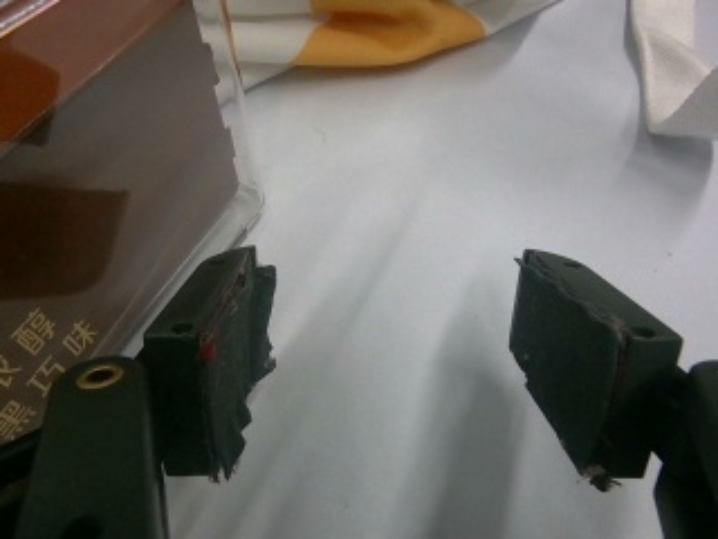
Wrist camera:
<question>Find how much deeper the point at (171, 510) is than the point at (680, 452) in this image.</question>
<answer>0.032m</answer>
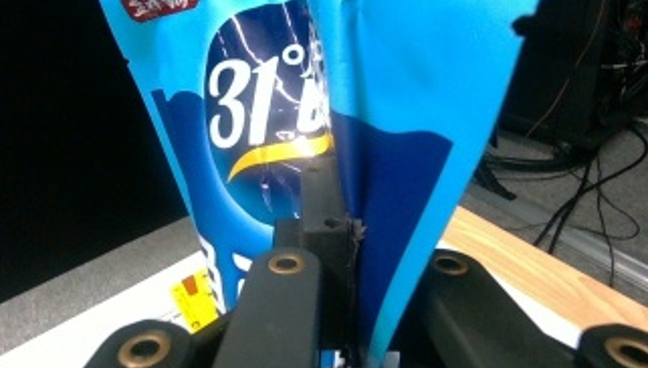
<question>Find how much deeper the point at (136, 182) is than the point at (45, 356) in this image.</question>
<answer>0.842m</answer>
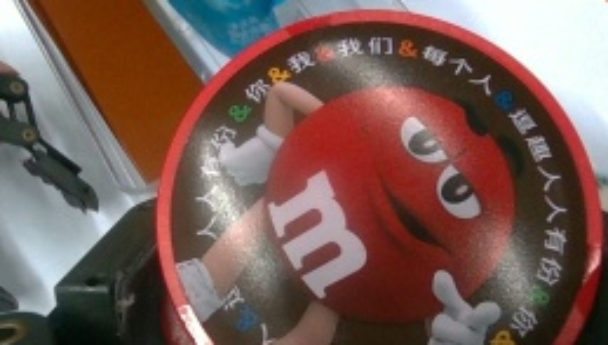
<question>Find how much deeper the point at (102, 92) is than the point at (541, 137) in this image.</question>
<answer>0.164m</answer>
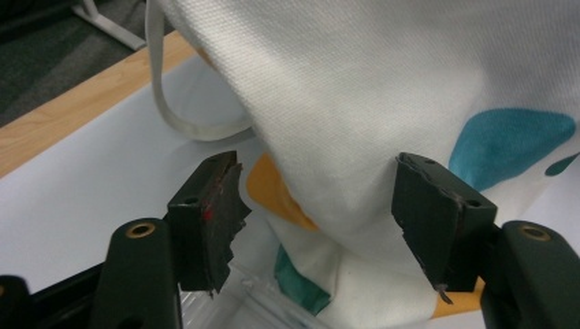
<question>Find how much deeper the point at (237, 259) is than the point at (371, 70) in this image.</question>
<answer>0.120m</answer>
